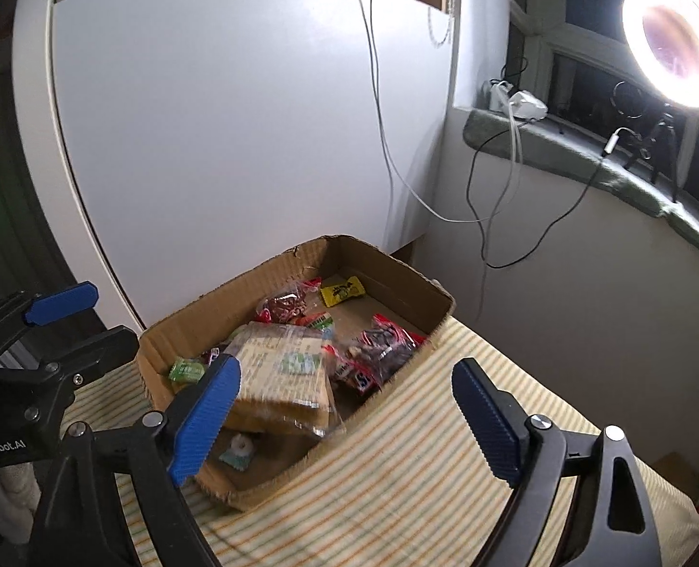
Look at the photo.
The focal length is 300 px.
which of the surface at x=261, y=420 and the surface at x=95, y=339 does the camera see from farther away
The surface at x=261, y=420.

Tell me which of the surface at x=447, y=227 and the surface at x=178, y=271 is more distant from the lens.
The surface at x=447, y=227.

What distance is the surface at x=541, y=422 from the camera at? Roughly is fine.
About 7 centimeters.

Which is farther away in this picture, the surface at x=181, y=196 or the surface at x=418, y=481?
The surface at x=181, y=196.

